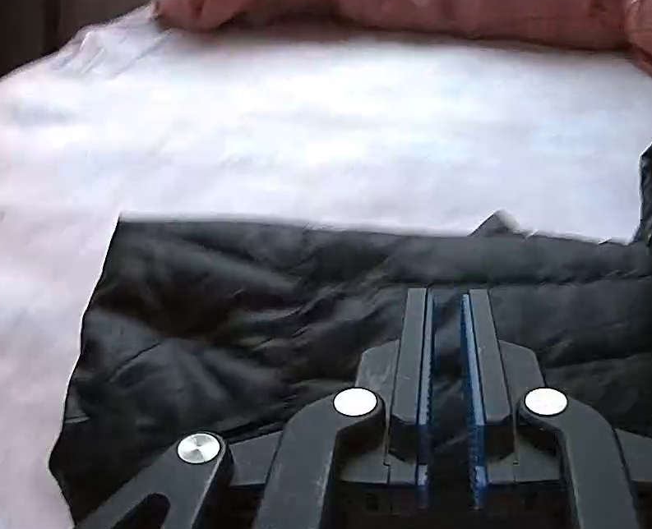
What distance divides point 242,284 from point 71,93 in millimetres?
560

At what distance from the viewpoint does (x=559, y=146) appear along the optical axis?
1.733ft

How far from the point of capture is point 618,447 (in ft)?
0.20

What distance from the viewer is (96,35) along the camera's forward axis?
0.78 meters

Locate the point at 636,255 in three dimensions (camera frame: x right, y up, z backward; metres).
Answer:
(0.147, 0.000, -0.210)

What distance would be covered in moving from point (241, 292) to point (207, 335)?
0.071 feet

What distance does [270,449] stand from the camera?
0.07 meters

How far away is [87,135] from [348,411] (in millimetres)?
528

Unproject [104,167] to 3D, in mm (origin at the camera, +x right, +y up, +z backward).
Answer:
(-220, 84, -456)

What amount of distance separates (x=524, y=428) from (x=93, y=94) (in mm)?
671

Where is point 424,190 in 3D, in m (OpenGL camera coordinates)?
(0.089, 0.067, -0.450)

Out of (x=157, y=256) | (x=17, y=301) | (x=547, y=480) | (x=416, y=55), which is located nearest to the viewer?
(x=547, y=480)

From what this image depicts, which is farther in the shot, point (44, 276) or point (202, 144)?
point (202, 144)

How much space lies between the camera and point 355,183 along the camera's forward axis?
45.4 cm

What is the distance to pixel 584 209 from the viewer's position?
1.412 feet

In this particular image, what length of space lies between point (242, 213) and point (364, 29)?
2.037ft

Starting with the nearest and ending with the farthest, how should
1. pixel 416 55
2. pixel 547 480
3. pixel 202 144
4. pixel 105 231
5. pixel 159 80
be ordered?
1. pixel 547 480
2. pixel 105 231
3. pixel 202 144
4. pixel 159 80
5. pixel 416 55

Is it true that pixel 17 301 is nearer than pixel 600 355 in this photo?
No

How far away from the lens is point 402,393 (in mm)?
80

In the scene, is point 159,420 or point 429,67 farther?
point 429,67

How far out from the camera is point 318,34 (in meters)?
0.83

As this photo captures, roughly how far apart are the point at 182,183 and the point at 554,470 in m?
0.42

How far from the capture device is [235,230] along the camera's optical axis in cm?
21.3
